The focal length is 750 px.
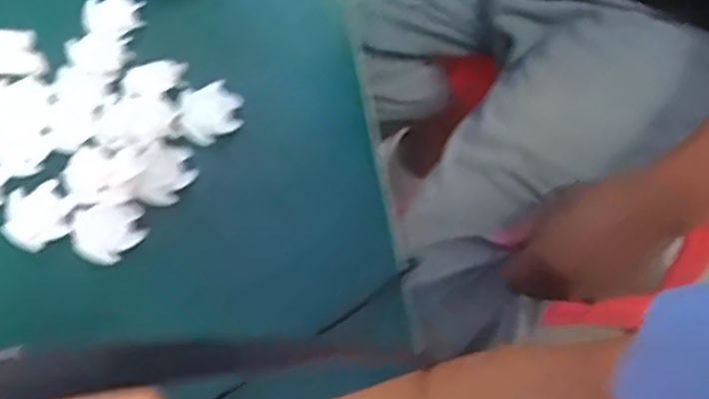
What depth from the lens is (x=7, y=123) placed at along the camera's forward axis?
48.9cm

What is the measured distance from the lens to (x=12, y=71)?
50.0 centimetres

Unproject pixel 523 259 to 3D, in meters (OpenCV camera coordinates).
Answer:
(0.125, 0.045, 0.553)

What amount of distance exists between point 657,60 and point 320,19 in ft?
0.910

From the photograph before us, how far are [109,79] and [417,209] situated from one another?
29.7 centimetres

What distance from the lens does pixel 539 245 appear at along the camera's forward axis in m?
0.542

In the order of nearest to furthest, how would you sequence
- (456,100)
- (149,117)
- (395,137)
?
(149,117)
(456,100)
(395,137)

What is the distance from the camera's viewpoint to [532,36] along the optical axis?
2.293 feet

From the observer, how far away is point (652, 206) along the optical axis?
1.659ft

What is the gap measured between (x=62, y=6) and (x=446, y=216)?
13.87 inches

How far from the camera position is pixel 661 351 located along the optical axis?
31.5 centimetres

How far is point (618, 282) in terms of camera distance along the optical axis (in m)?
0.547

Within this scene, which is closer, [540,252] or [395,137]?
[540,252]

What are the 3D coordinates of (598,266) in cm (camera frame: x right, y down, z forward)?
(17.7, 4.9, 54.3)

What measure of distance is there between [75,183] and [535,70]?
0.408 m

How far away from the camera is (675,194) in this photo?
0.498 metres

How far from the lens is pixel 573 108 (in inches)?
24.84

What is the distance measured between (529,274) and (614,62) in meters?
0.202

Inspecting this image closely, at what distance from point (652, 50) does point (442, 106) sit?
0.367m

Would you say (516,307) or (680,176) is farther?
(516,307)

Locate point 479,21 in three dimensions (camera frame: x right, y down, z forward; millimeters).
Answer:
(125, -178, 749)

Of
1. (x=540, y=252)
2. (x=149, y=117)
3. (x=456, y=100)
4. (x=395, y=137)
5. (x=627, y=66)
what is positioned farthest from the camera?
(x=395, y=137)

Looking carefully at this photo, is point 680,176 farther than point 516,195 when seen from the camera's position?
No
